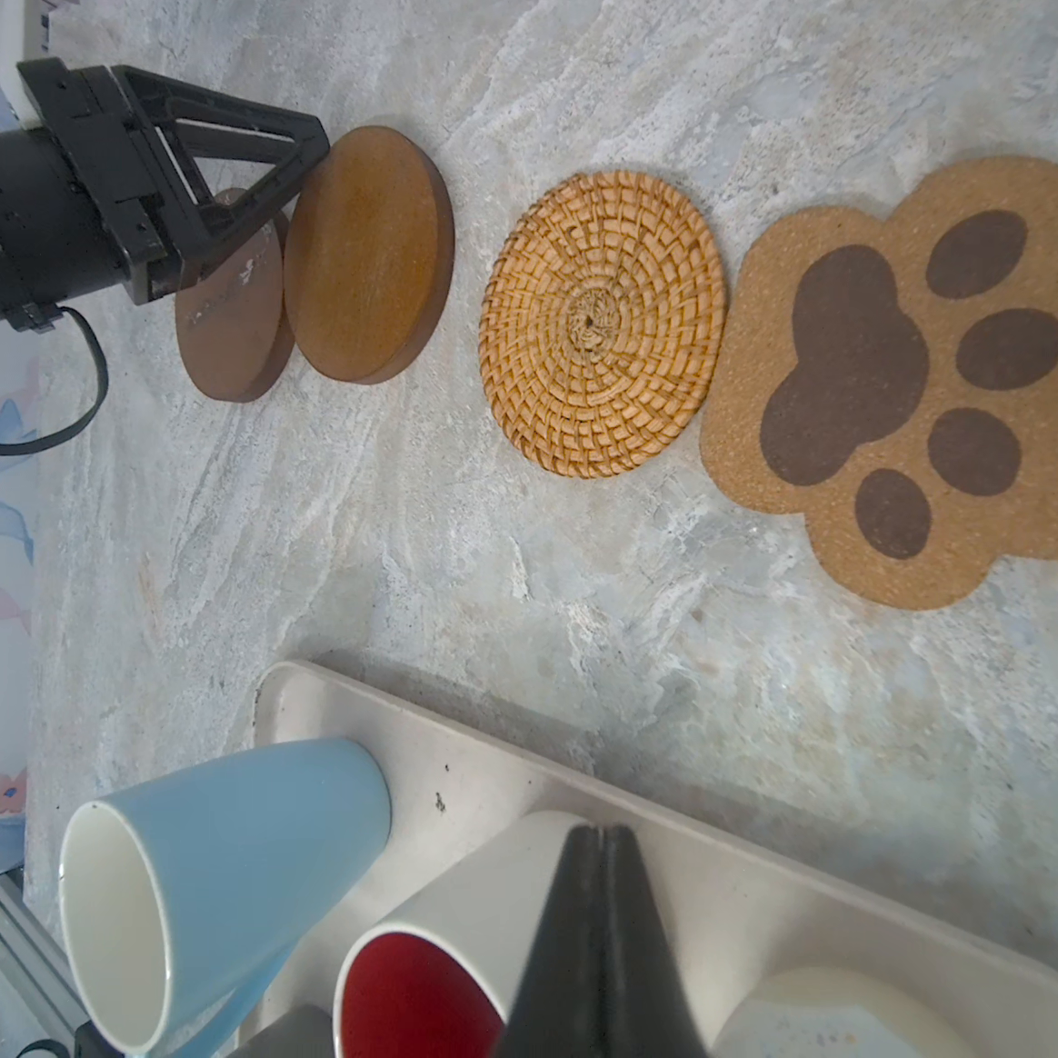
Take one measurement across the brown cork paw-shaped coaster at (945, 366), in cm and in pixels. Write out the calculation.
Actual size ≈ 9.7 cm
Edges: (899, 205), (1003, 553)
Size in the image = √((1003 - 899)² + (553 - 205)²) = 363 px
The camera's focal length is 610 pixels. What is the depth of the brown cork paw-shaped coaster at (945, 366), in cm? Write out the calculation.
Distance = focal length × actual size / size in the image = 610 × 9.7 / 363 = 16.3 cm
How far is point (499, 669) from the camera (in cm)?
26.3
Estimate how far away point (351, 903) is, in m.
0.311
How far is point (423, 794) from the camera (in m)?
0.283
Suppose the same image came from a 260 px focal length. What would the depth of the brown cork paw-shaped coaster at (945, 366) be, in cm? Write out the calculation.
Distance = focal length × actual size / size in the image = 260 × 9.7 / 363 = 6.9 cm
